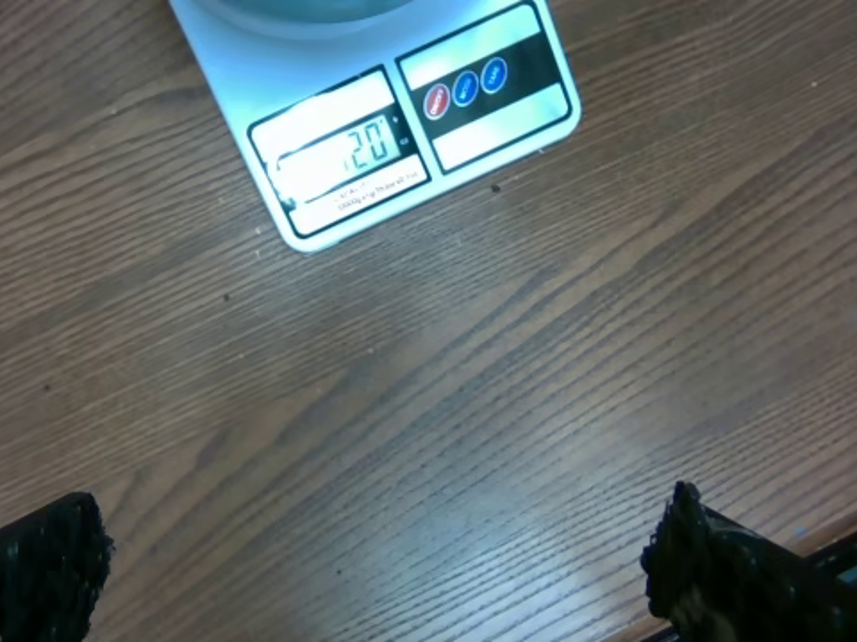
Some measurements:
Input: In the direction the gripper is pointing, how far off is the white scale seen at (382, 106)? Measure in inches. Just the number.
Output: 8.2
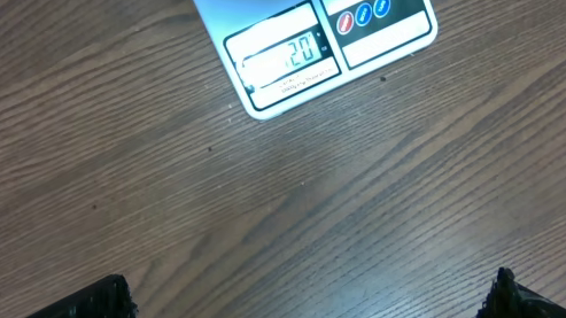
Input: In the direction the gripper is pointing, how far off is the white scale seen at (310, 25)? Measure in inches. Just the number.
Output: 8.2
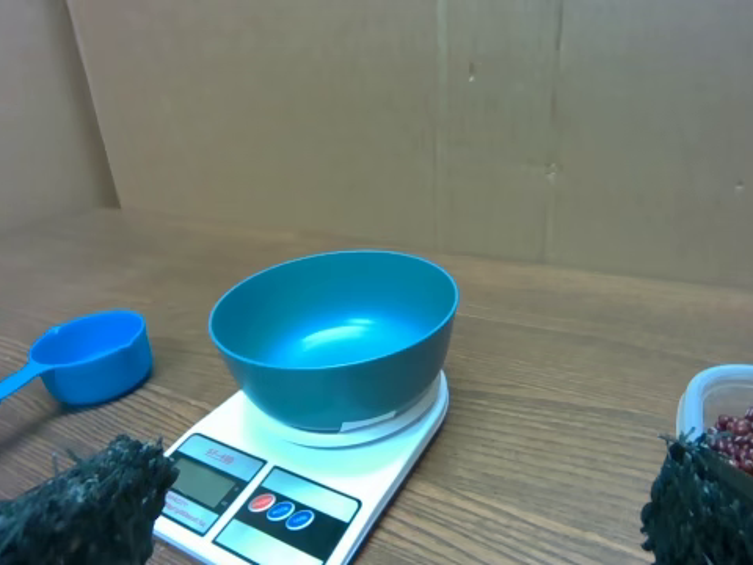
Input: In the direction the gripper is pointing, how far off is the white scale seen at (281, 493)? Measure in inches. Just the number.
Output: 5.9
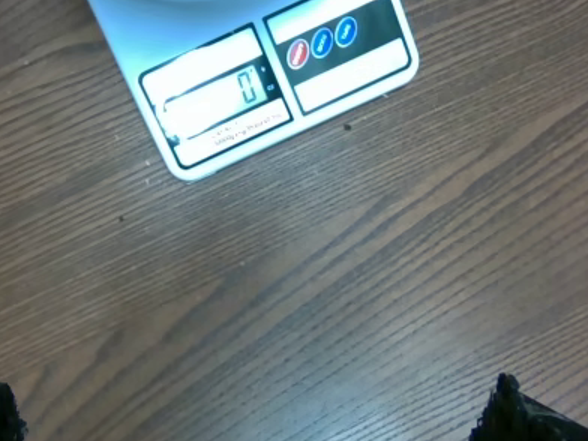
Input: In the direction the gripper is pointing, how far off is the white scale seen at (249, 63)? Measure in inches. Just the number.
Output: 8.0
